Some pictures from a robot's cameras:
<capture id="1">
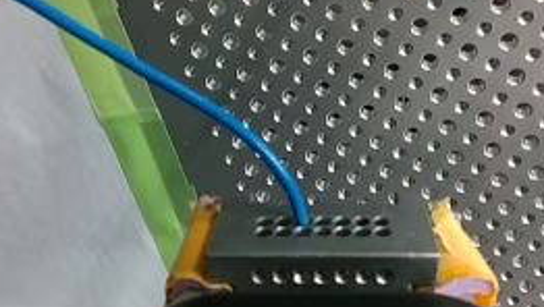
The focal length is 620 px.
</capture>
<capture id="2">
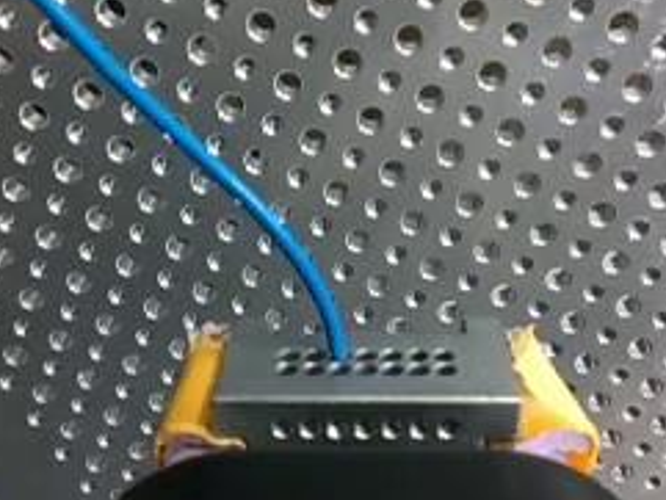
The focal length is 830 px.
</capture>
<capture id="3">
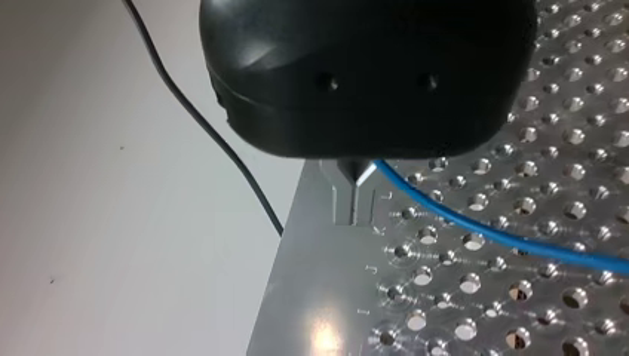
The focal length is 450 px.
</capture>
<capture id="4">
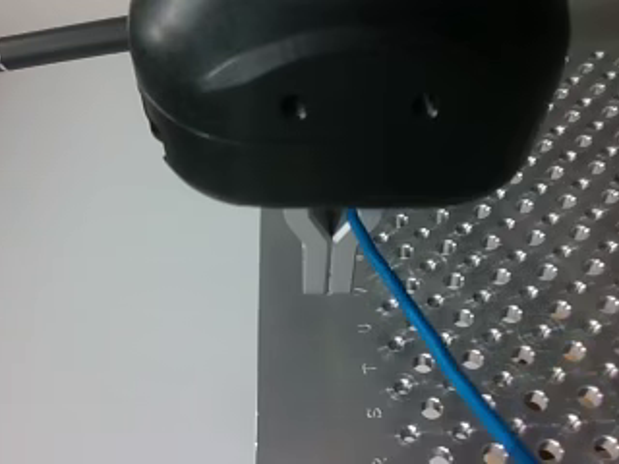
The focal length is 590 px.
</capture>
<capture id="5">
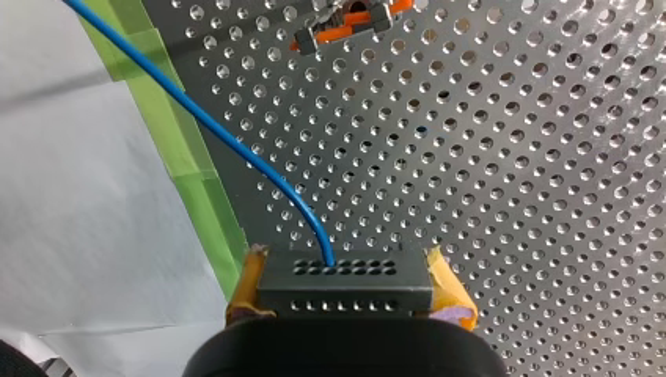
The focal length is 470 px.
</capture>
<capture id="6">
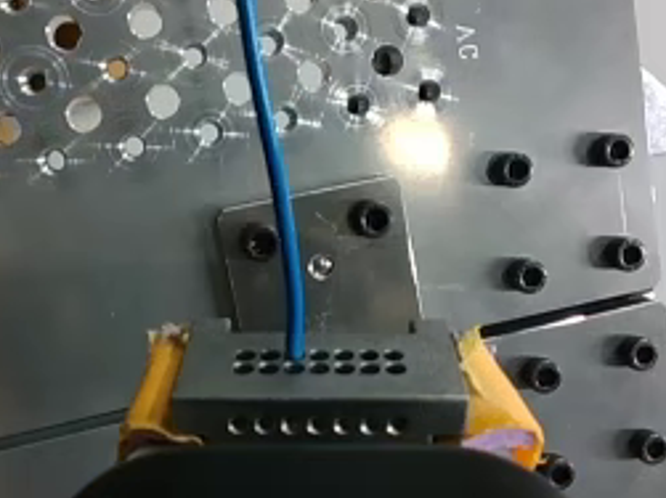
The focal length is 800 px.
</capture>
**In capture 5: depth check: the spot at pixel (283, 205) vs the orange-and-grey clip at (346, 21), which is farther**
That would be the spot at pixel (283, 205).

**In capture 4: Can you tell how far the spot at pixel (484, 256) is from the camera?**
Looks like 0.280 m.

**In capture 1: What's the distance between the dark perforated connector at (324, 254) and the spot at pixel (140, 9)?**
It's about 0.269 m.

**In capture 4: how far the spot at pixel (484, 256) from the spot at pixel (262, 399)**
Looks like 0.123 m.

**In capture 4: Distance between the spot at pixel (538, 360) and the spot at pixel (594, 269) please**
Approximately 0.056 m.

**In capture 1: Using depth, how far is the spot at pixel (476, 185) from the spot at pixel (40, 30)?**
Somewhere around 0.266 m.

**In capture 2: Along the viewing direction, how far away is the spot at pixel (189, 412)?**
0.112 m.

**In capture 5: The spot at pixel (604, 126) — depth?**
The camera is 0.311 m from the spot at pixel (604, 126).

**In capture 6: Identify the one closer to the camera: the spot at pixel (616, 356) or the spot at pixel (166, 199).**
The spot at pixel (166, 199).

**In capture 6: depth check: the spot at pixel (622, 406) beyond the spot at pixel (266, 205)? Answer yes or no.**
yes

